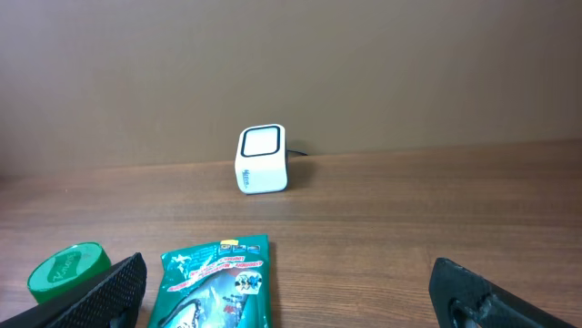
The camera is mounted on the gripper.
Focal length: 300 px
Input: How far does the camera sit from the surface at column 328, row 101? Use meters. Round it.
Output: 0.58 m.
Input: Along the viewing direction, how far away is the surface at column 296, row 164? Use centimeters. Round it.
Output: 61 cm.
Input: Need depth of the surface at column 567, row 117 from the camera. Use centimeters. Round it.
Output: 52 cm.
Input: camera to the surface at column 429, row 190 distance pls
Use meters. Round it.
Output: 0.45 m.
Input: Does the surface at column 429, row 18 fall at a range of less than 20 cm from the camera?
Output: No.
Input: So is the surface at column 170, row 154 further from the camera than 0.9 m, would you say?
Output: No.
